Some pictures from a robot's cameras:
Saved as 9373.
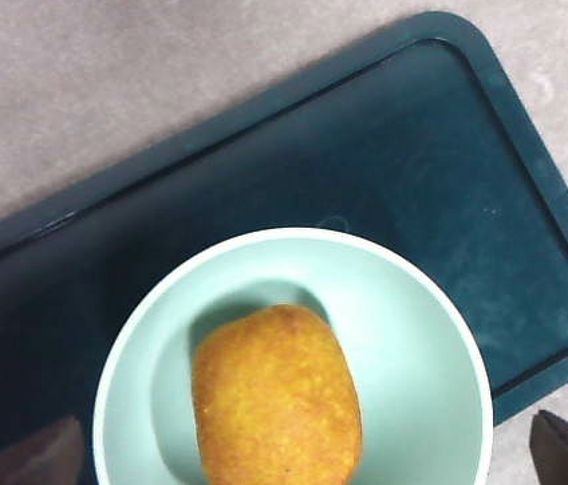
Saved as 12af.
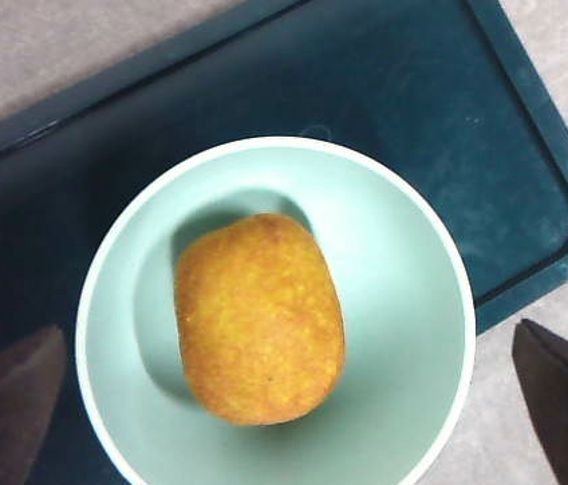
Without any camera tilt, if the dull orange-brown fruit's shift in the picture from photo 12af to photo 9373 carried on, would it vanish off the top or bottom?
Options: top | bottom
bottom

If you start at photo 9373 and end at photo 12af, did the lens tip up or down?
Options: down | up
down

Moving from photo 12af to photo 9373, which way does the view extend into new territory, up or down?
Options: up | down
up

